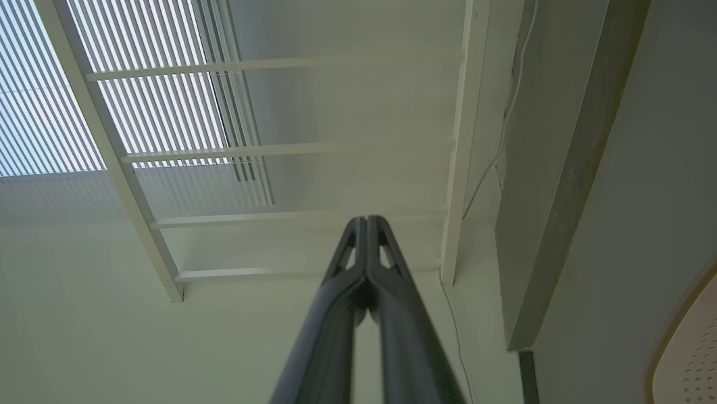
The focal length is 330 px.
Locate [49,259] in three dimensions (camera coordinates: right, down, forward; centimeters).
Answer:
(-108.1, 20.2, 110.9)

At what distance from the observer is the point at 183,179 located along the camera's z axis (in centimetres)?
103.3

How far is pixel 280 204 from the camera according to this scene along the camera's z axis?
1.096 metres

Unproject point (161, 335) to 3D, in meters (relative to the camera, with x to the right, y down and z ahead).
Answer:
(-0.615, 0.416, 1.010)

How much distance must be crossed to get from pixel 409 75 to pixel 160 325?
1078 mm

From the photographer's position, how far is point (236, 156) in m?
0.797

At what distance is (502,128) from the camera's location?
0.941 meters

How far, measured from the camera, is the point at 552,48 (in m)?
0.670

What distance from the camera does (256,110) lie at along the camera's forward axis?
979mm

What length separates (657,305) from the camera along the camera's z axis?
0.535 m

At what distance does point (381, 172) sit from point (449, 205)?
0.918 ft

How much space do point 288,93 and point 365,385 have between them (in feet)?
2.870

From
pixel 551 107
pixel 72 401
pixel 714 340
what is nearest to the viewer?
pixel 714 340

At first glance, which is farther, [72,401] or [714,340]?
[72,401]

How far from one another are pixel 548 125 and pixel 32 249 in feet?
5.450

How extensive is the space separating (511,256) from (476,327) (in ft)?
0.813

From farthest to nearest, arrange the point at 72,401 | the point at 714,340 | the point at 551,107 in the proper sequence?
the point at 72,401
the point at 551,107
the point at 714,340

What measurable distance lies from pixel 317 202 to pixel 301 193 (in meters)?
0.062

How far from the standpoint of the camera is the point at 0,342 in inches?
39.87

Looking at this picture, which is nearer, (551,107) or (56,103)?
(551,107)

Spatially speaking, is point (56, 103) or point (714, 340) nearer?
point (714, 340)

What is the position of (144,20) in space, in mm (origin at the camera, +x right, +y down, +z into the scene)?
(-492, -418, 735)

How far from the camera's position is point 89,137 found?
3.440 feet
